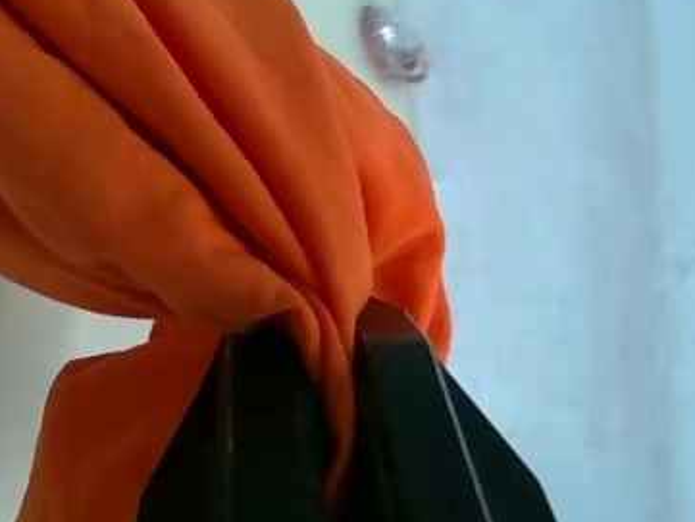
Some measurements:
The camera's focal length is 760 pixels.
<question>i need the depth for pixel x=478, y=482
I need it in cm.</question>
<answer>6.6 cm</answer>
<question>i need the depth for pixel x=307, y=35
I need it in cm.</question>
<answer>9.2 cm</answer>
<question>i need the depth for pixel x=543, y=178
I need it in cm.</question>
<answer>63.8 cm</answer>
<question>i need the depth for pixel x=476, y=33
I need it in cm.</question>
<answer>62.9 cm</answer>
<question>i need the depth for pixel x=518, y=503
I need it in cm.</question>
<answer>6.6 cm</answer>
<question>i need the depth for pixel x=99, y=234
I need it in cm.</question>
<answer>7.2 cm</answer>
